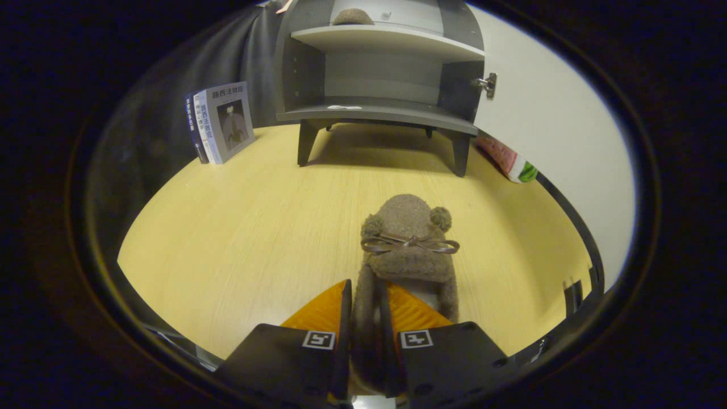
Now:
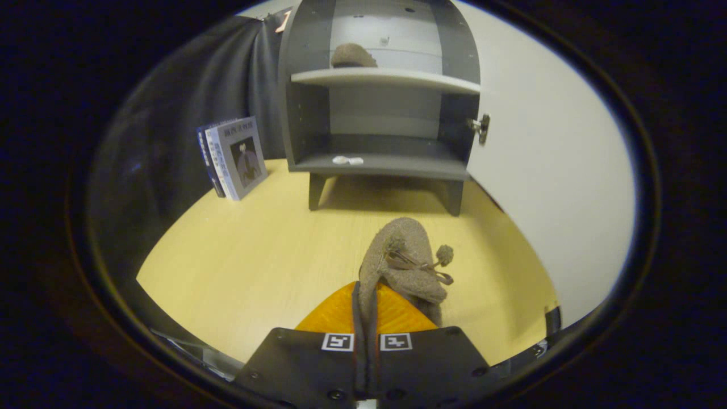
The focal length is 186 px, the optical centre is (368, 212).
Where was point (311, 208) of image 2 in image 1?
[300, 163]
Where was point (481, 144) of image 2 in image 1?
[490, 99]
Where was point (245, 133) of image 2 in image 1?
[234, 96]
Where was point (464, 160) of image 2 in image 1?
[469, 119]
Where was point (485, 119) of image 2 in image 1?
[492, 77]
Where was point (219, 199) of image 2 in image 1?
[202, 164]
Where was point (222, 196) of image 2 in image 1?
[206, 162]
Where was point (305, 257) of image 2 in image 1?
[290, 214]
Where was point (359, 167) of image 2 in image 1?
[357, 111]
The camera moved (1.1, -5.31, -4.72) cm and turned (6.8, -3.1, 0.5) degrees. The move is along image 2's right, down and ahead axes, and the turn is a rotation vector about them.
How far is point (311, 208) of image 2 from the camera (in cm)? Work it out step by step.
Match in image 1: (300, 163)
Lens distortion: too large to triangulate
Depth: about 40.0 cm
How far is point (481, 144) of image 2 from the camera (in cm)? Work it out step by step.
Match in image 1: (490, 99)
Lens distortion: too large to triangulate
Depth: about 25.0 cm
